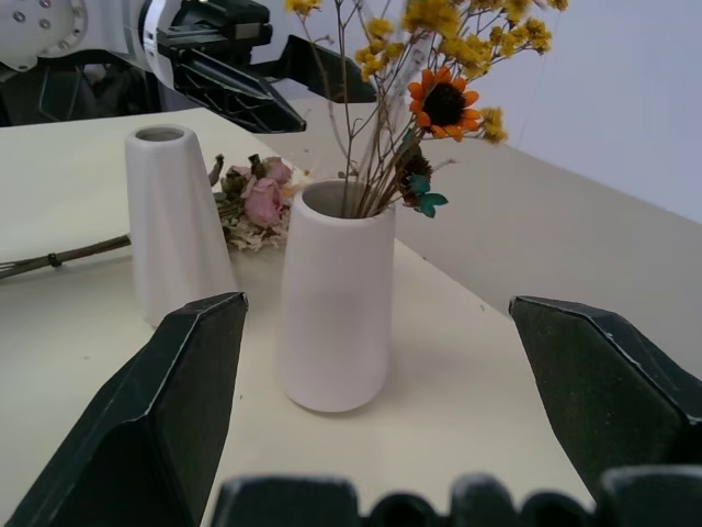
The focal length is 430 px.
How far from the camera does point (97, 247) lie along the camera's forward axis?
0.383m

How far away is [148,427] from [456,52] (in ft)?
0.594

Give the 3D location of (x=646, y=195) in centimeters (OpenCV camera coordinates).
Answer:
(42.8, -9.2, 62.5)

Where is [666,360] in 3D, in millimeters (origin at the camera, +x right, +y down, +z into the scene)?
(48, 15, 65)

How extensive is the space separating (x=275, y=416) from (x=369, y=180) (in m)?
0.159

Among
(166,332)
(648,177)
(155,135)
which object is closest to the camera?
(166,332)

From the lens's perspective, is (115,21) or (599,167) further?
(599,167)

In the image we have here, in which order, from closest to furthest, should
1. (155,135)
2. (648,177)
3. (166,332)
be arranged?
(166,332) → (155,135) → (648,177)

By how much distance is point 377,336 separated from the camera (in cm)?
25.8

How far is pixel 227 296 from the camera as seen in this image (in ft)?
0.297

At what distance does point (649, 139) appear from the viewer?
1.980 ft

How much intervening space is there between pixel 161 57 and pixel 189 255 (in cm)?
12.3

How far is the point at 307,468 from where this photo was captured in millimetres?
251

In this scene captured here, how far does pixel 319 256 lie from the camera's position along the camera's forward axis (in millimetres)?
226

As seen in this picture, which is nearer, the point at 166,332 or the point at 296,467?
the point at 166,332

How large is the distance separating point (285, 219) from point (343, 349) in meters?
0.209

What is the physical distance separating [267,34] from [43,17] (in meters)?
0.127

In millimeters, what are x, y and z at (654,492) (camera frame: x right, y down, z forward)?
(33, 25, 47)

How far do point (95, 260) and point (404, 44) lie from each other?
1.101 feet

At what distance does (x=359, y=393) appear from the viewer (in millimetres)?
269

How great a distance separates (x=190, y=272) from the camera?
302 mm

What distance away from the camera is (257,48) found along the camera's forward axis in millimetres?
269

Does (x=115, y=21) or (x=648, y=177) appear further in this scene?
(x=648, y=177)
